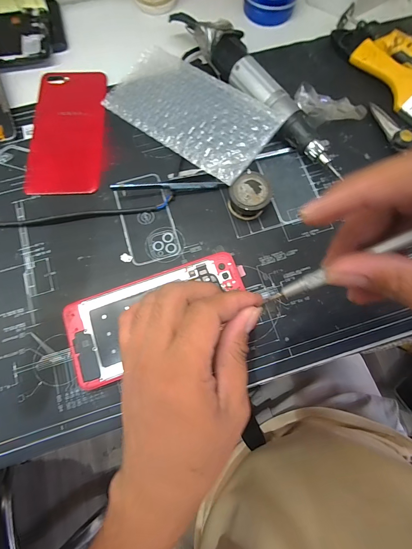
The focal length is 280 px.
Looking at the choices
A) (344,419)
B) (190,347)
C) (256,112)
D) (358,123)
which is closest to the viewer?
(190,347)

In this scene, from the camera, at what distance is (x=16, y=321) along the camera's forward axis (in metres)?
0.246

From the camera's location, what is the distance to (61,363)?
23.8 cm

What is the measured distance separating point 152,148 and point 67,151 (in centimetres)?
8.7

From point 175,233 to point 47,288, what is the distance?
125 mm

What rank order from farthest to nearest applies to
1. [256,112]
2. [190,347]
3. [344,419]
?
[344,419] → [256,112] → [190,347]

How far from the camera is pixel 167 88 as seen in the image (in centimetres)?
28.7

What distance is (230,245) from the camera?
10.52 inches

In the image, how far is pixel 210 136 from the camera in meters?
0.264

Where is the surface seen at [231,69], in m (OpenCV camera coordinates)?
(0.026, -0.207, 0.287)

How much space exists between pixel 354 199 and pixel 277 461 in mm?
323

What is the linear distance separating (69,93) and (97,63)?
5.0 centimetres

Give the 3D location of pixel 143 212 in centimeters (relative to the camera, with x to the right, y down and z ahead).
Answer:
(-6.0, -5.9, 27.4)

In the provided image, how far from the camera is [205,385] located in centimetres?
15.3

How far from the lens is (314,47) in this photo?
325 mm

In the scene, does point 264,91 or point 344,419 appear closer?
point 264,91

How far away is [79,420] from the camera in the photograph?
0.746ft

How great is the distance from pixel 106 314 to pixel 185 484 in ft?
0.457

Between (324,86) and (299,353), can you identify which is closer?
(299,353)

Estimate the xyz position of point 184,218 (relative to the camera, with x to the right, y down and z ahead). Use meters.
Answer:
(-0.021, -0.054, 0.274)

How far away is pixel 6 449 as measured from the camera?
22.3 cm

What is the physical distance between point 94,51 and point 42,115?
0.103m

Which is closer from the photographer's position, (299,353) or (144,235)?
(299,353)
